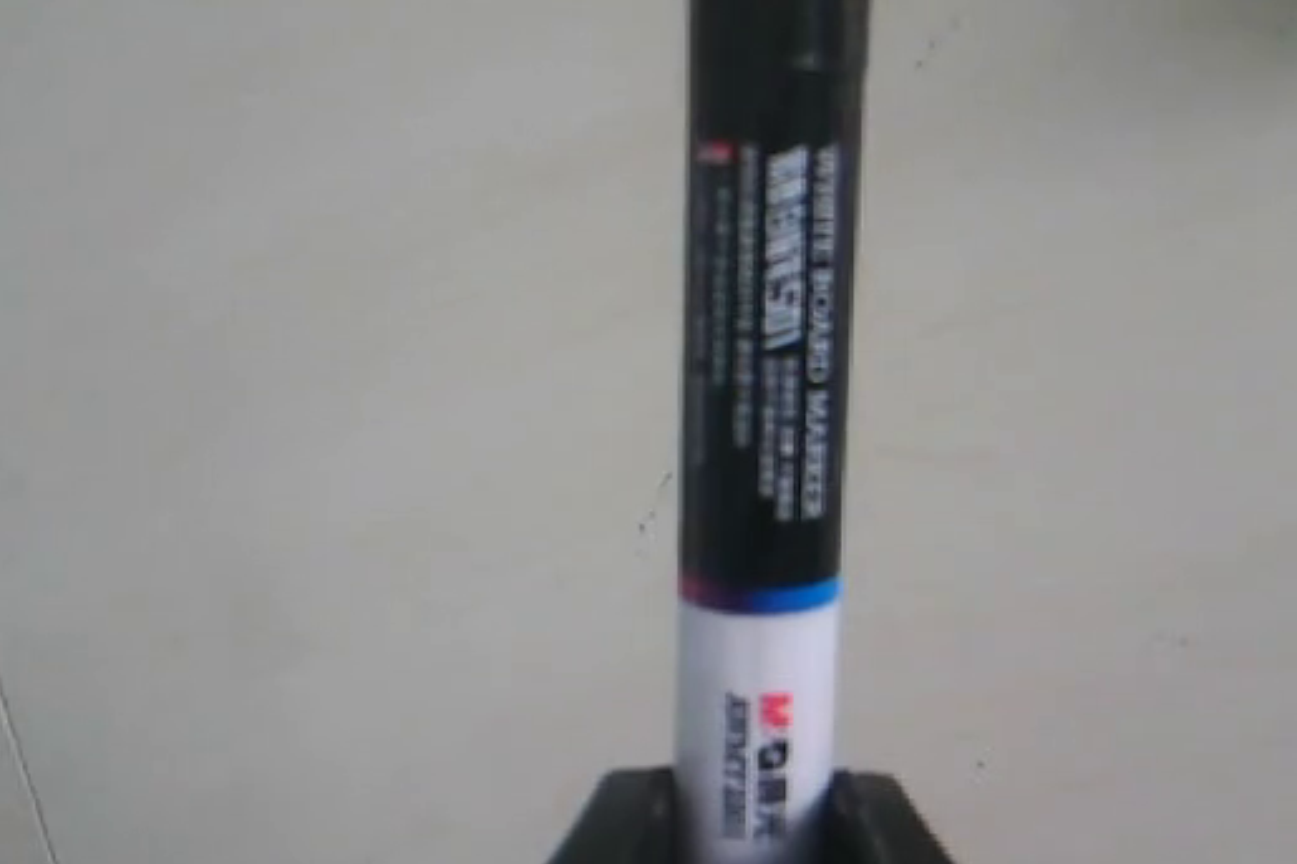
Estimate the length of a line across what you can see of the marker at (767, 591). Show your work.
Actual span ≈ 1.3 cm
Edges: (680, 589), (836, 593)
Span in the image = sqrt((836 - 680)^2 + (593 - 589)^2) = 156 px
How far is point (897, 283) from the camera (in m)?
0.265
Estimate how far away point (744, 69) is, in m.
0.091
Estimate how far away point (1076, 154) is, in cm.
24.7
